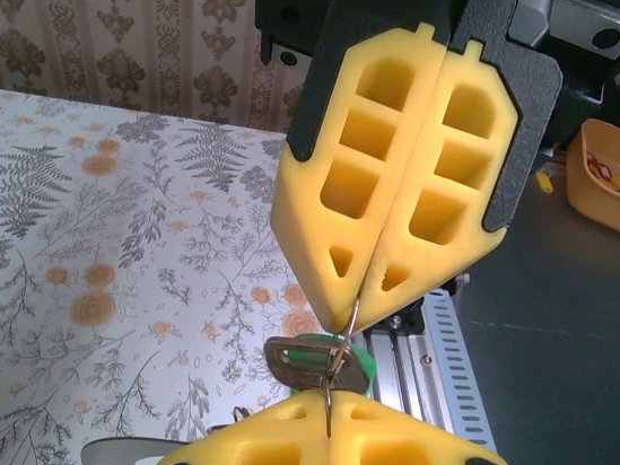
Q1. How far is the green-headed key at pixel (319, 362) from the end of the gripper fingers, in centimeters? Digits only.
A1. 1.1

